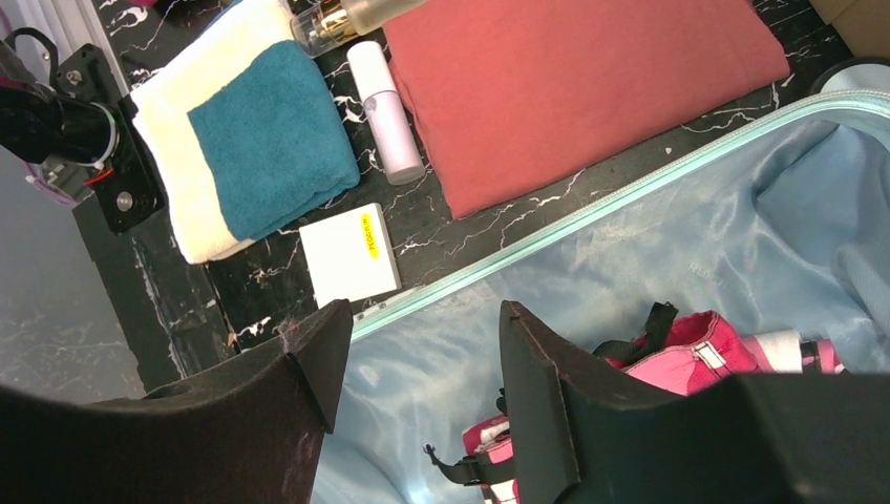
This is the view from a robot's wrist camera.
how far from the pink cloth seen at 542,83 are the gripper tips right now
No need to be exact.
About 254 mm
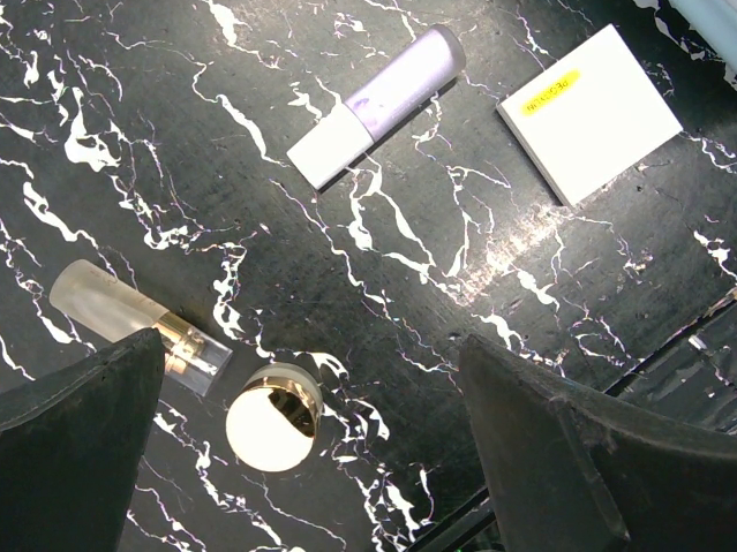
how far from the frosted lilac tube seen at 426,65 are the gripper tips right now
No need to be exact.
About 205 mm
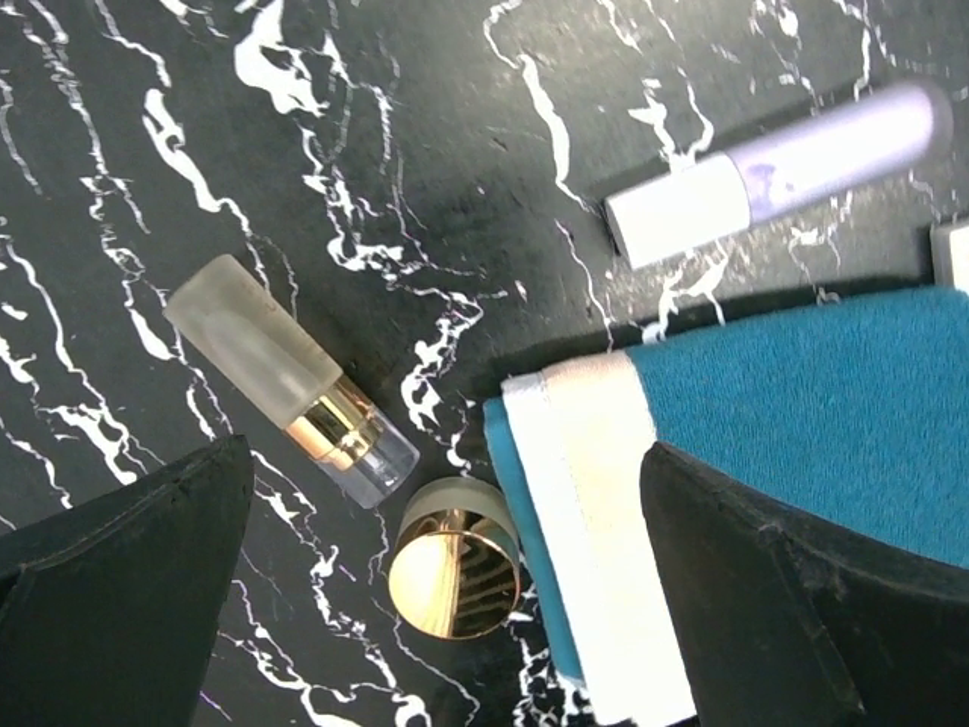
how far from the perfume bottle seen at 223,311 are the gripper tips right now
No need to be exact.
About 146 mm
